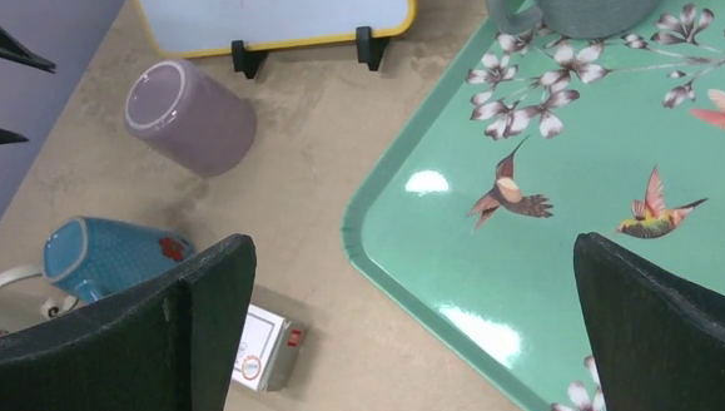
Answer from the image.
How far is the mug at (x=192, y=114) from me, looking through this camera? 490 mm, roughly.
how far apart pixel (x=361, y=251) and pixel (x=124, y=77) About 432 mm apart.
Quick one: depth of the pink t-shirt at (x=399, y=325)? No pink t-shirt in view, so I can't say.
